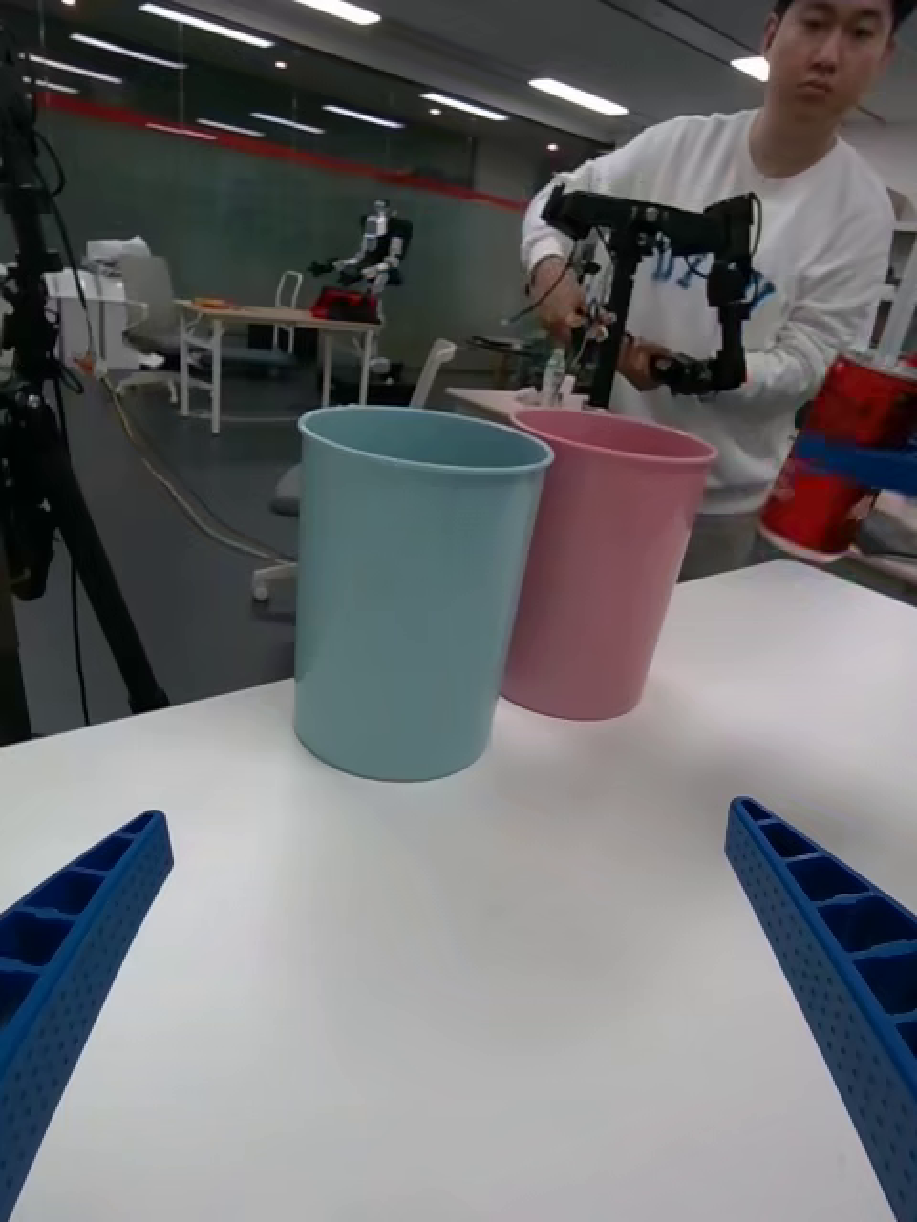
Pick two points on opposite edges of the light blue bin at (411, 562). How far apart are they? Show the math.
True size ≈ 24.1 cm
Opposite edges: (419, 780), (426, 414)
Size in pixels = sqrt((426 - 419)^2 + (780 - 414)^2) = 366 px
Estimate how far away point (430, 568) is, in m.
0.40
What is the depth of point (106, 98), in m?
4.36
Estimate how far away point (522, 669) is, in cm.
55.8
